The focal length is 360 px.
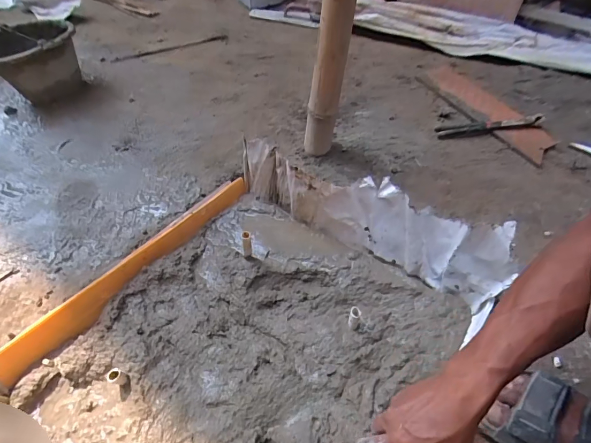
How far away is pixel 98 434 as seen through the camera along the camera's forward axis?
509 millimetres

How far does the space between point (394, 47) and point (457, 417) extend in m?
1.154

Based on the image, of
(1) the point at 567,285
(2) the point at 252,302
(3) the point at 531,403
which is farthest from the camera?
(2) the point at 252,302

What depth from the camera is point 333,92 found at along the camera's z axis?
2.373 feet

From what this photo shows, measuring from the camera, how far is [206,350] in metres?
0.588

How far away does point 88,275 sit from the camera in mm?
651

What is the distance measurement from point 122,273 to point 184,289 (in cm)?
11.4

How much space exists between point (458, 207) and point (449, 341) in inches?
11.94

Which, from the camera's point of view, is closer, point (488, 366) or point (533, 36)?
point (488, 366)

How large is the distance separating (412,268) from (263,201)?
1.125 ft

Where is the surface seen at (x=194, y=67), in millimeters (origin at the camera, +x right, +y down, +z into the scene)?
(-325, -495, 1147)

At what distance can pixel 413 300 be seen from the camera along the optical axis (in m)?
0.623

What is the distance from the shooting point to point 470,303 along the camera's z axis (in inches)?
23.96

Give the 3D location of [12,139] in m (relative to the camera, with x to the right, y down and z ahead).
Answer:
(-0.732, -0.213, 0.924)

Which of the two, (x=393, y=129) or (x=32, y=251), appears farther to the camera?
(x=393, y=129)

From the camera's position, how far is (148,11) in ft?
4.634

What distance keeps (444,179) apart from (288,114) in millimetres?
432

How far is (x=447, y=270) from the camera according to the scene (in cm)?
59.1

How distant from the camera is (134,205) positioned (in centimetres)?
75.9

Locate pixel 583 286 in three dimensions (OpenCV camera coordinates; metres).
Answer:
(0.272, 0.061, 0.340)

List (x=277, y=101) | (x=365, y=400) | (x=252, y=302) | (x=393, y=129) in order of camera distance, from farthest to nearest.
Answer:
(x=277, y=101)
(x=393, y=129)
(x=252, y=302)
(x=365, y=400)

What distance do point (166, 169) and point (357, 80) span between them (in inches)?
24.69

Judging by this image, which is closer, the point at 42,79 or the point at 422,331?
the point at 422,331
